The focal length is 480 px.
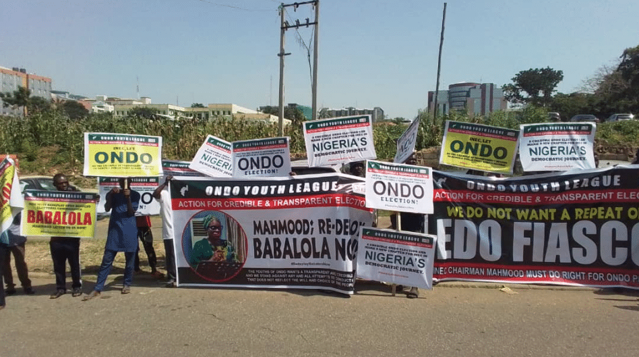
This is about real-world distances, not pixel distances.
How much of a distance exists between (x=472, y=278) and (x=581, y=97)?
5022cm

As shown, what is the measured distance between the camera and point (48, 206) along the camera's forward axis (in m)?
6.66

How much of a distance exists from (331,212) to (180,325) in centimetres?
236

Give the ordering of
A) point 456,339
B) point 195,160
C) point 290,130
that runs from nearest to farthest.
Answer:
point 456,339, point 195,160, point 290,130

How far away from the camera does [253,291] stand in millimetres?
6609

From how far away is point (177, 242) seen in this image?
270 inches

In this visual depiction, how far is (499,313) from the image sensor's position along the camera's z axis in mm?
5652

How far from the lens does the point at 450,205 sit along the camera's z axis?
681 centimetres

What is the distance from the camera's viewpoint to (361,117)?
23.9 ft

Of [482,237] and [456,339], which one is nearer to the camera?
[456,339]

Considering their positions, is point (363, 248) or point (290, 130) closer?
point (363, 248)

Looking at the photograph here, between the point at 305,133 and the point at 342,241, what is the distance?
6.11 ft

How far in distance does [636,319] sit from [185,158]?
19314 mm

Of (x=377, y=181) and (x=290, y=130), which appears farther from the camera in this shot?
(x=290, y=130)

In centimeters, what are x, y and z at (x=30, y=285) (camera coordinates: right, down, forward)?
(-406, 150, 682)

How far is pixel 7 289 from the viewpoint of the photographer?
22.0 feet

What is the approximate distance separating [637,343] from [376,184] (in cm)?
323

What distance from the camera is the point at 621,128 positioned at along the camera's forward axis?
2392 cm

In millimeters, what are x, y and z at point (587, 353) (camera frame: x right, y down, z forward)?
(2491, 1630, 4508)

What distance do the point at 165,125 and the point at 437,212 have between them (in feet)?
64.4

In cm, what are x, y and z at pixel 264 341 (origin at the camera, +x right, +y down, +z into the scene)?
(-55, 163, 484)

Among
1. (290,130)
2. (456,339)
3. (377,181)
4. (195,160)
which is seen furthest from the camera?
(290,130)

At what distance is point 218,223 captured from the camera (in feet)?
22.3
